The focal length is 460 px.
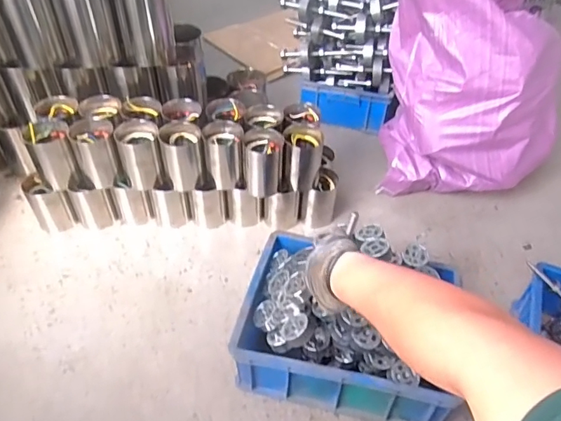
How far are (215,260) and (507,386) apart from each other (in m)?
0.84

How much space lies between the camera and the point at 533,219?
1171 millimetres

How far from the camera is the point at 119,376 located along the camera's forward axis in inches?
35.17

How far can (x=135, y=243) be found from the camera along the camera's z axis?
1.12 meters

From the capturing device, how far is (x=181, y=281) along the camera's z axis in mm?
1049

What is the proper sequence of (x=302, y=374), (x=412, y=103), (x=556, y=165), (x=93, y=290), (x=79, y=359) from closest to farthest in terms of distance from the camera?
(x=302, y=374)
(x=79, y=359)
(x=93, y=290)
(x=412, y=103)
(x=556, y=165)

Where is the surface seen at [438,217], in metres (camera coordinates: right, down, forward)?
(0.417, 0.018, 1.201)

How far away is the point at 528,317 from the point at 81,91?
1103mm

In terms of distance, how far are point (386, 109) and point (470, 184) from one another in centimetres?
35.9

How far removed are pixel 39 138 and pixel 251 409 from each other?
0.71 meters

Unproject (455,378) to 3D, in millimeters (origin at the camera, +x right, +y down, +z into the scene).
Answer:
(136, 130, 353)

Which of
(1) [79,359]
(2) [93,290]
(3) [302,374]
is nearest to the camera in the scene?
(3) [302,374]

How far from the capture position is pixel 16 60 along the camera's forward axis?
107.0 cm

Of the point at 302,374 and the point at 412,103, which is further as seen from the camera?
the point at 412,103

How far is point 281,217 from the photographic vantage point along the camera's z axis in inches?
45.41

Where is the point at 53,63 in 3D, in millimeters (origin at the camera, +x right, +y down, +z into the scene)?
(-516, -336, 1082)

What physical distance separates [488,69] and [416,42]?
0.20 metres

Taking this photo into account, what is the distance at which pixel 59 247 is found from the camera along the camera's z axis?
1.09m

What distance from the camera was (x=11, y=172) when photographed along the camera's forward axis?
4.161ft

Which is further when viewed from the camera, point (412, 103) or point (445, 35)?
point (412, 103)

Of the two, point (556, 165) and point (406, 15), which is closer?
point (406, 15)

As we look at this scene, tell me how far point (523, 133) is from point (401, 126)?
0.30 metres

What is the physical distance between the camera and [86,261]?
1.06 m
